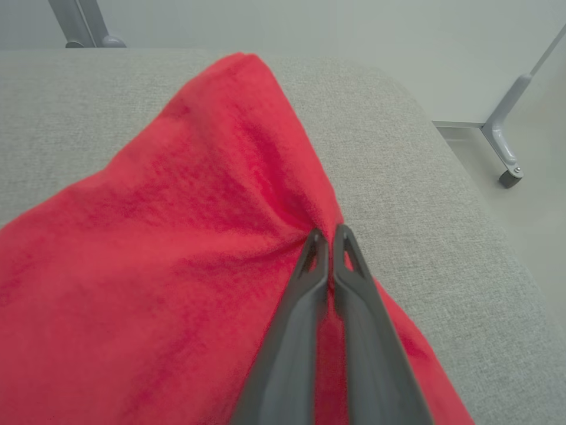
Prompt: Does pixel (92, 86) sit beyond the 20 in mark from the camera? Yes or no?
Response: no

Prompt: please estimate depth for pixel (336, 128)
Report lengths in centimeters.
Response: 23.7 cm

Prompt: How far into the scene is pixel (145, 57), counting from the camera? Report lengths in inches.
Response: 12.0 in

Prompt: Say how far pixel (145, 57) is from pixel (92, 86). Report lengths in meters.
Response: 0.066 m

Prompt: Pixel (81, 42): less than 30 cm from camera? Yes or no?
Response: no

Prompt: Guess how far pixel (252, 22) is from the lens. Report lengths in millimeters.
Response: 535 mm

